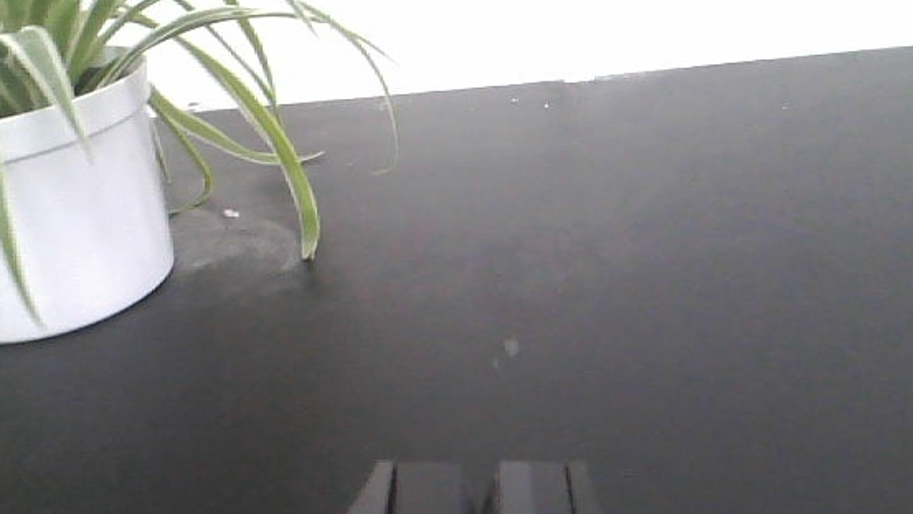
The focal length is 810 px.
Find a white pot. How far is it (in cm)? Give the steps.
Position in the image: (88, 215)
Opposite edges: (49, 109), (81, 326)
Size in the image = sqrt((81 - 49)^2 + (326 - 109)^2) = 219 px
Actual size ≈ 12.5 cm
Depth = focal length * actual size / size in the image = 810 * 12.5 / 219 = 46.2 cm
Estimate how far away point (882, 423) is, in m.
0.35
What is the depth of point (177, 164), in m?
0.72
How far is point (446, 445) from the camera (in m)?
0.36
